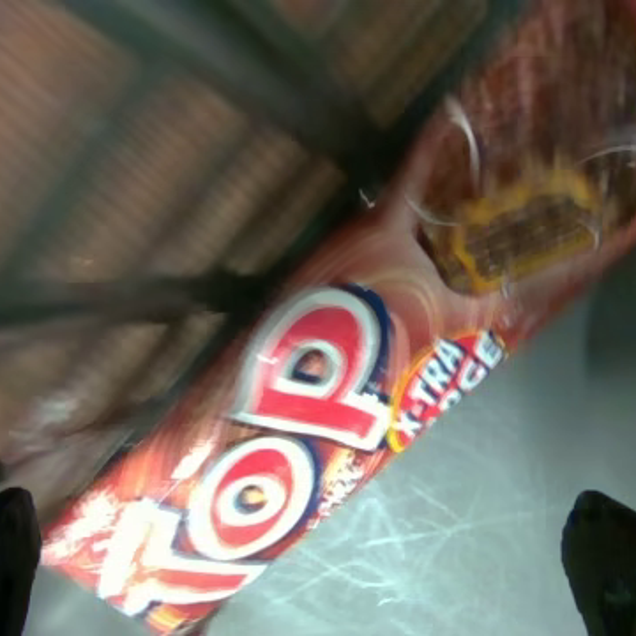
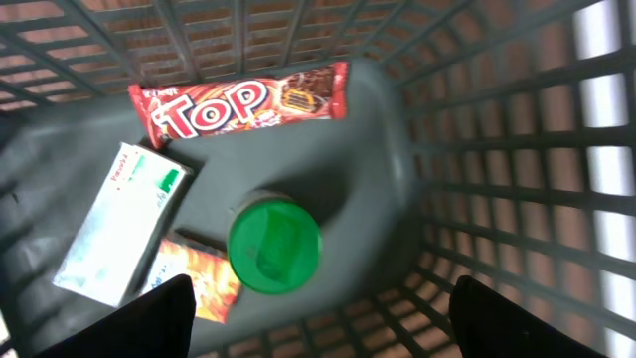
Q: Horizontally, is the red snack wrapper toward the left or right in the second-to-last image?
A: right
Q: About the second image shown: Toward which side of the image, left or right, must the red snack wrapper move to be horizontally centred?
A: right
